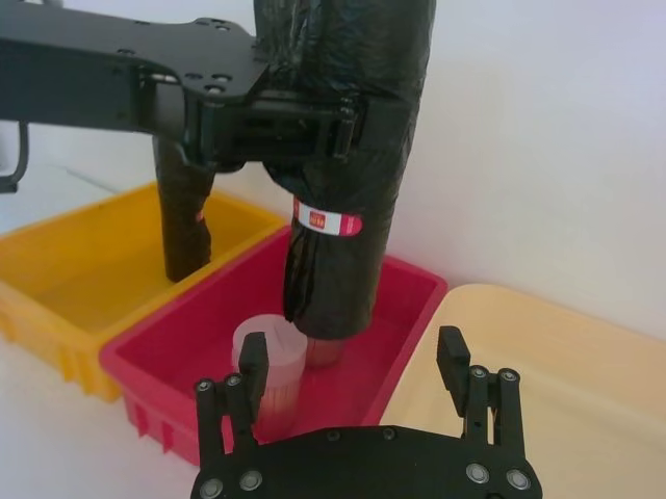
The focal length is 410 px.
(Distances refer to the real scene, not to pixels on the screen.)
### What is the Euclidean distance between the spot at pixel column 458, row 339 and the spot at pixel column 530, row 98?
About 25.6 cm

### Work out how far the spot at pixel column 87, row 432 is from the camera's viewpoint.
About 28.7 cm

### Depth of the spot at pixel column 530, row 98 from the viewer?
About 33.0 cm

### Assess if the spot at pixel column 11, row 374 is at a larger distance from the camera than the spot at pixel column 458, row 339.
Yep

